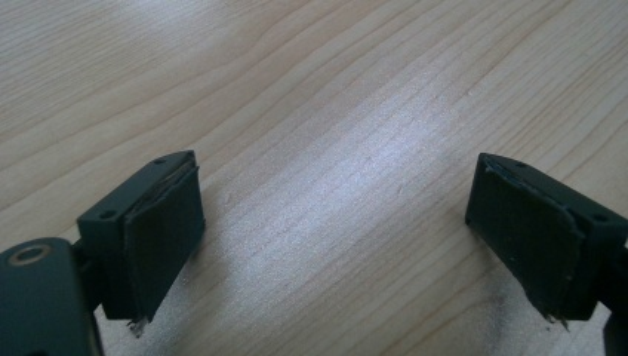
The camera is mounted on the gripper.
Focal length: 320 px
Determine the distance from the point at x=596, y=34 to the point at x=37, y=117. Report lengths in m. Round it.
0.23 meters

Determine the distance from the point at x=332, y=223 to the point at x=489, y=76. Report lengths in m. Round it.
0.09 meters

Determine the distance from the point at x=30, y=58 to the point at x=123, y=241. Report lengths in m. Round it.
0.12 meters

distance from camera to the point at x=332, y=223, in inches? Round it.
4 inches

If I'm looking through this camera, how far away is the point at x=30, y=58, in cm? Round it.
13 centimeters

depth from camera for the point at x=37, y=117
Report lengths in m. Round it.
0.12 meters

